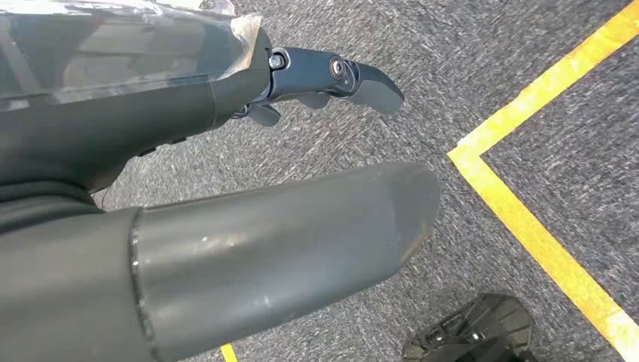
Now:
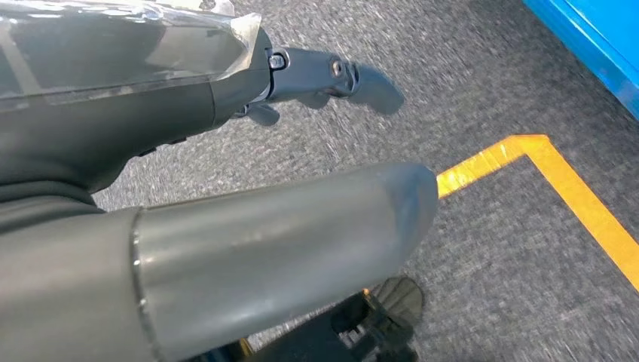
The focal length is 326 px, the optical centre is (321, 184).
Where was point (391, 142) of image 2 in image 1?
[464, 70]
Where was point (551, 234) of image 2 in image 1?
out of view
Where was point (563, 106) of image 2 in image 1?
out of view
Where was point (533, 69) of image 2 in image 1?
out of view
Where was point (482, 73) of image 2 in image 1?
out of view
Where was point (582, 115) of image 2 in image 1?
out of view
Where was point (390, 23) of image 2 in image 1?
out of view
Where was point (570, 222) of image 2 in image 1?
out of view
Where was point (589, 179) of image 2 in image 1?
out of view
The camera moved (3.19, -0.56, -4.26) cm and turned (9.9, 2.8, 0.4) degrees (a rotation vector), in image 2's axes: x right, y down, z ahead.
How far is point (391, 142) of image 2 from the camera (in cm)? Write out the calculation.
In image 1: (464, 70)
Lens distortion: small
Without the rotation = (464, 70) rotated by (-9.9, -2.8, -0.4) degrees = (439, 131)
Shift in x = 439 - 391 = 48 px
Pixels from centre = 439 - 321 = 118 px
Depth = (focal length · move right - pixels from centre · move ahead) / shift = (326 · 3.19 - 118 · (-4.26)) / 48 = (1039.94 - (-502.68)) / 48 = 1542.62 / 48 = 32.1 cm
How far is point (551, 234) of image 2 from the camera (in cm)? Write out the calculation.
In image 1: out of view, so can't triangulate
Depth ≈ 25.3 cm
